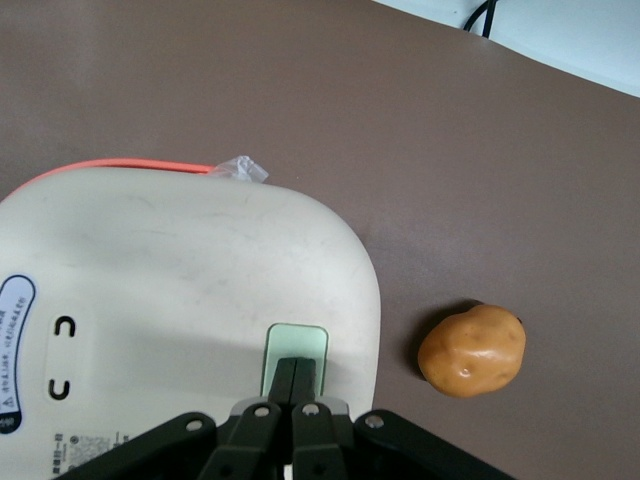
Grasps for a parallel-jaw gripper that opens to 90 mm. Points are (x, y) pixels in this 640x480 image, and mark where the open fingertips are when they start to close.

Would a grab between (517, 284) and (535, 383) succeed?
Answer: No

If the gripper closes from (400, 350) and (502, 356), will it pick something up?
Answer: No

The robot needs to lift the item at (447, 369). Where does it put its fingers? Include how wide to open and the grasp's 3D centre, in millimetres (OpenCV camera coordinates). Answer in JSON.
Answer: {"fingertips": [[458, 300], [479, 396]], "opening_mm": 85, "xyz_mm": [124, 92, 328]}

